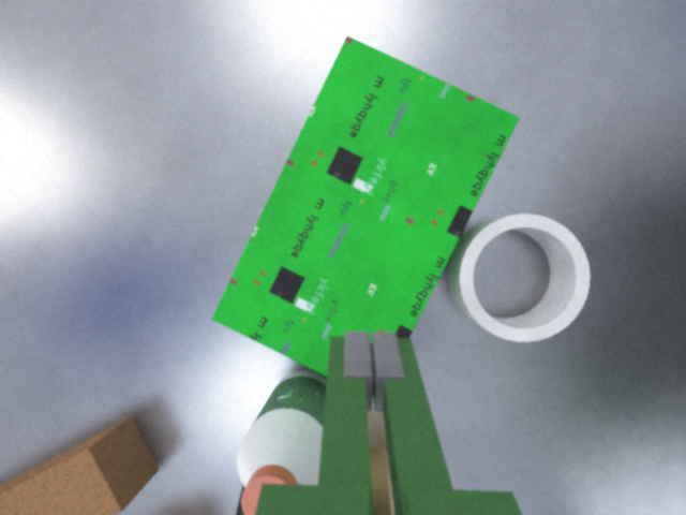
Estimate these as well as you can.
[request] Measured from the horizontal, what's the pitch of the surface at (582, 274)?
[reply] 1 degree.
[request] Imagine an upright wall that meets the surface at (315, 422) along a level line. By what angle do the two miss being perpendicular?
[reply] 89 degrees.
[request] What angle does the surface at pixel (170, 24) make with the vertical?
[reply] 90 degrees.
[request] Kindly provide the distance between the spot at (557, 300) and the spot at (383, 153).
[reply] 17.9 cm.
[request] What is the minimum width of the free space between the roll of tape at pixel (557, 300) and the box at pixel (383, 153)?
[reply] 0.9 cm.
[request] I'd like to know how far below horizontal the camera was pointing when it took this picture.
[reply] 87 degrees.
